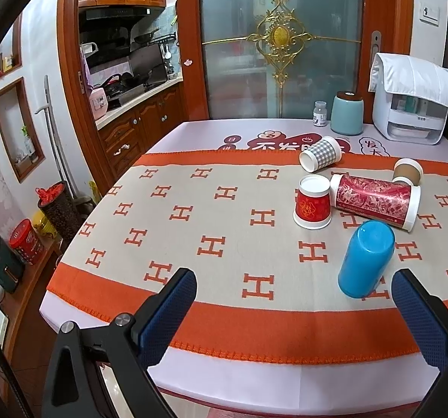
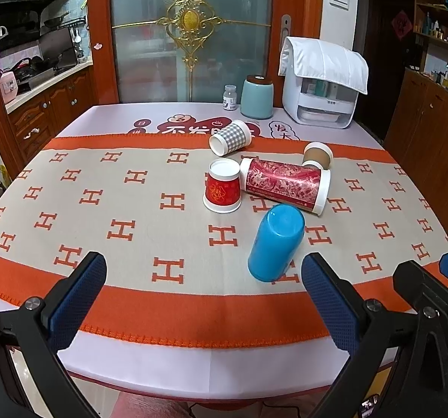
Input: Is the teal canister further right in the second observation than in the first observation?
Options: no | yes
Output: no
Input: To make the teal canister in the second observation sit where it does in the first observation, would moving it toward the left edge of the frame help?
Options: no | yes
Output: no
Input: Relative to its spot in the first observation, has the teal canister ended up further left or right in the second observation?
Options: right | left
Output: left
